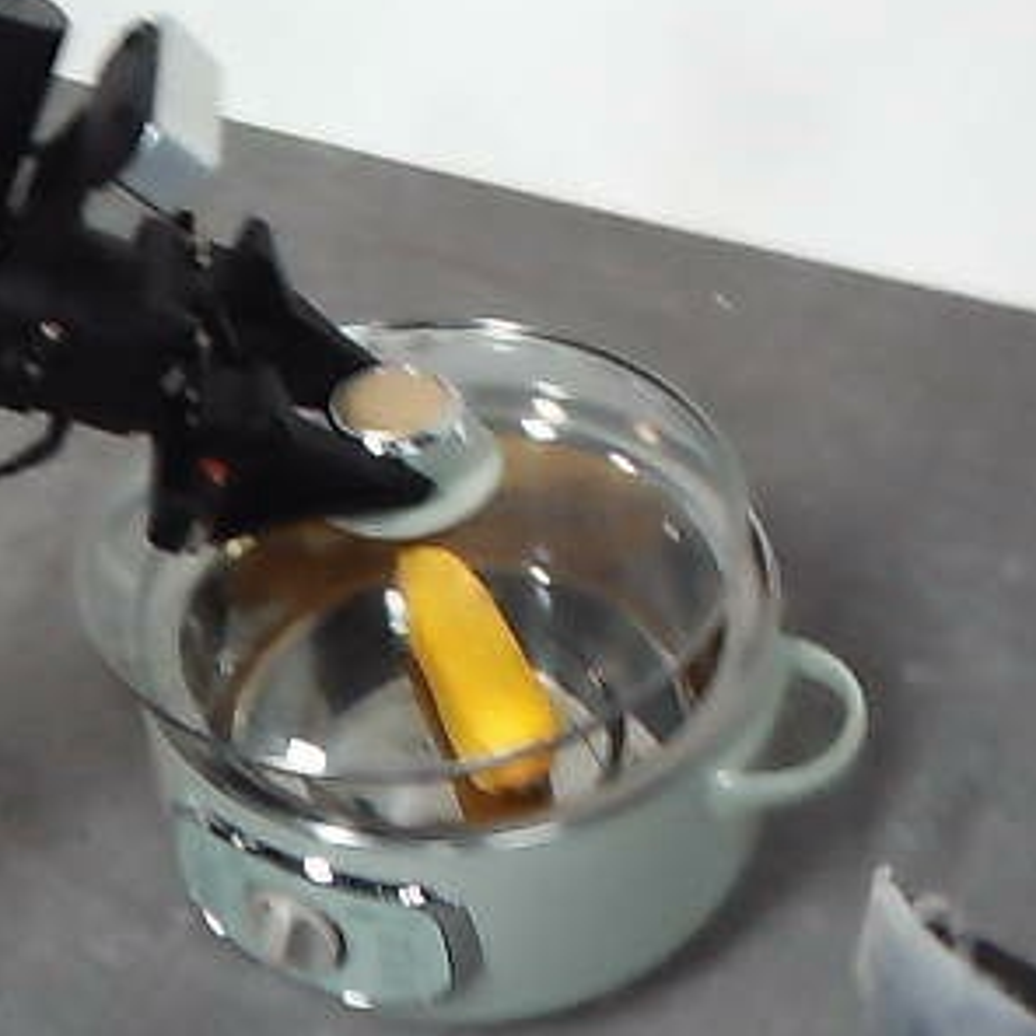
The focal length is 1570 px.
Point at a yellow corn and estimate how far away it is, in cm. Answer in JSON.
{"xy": [474, 684], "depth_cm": 59.2}
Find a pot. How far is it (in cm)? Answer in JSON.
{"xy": [568, 904], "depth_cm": 52.8}
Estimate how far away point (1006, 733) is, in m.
0.668
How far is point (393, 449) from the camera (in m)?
0.533
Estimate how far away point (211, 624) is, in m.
0.624
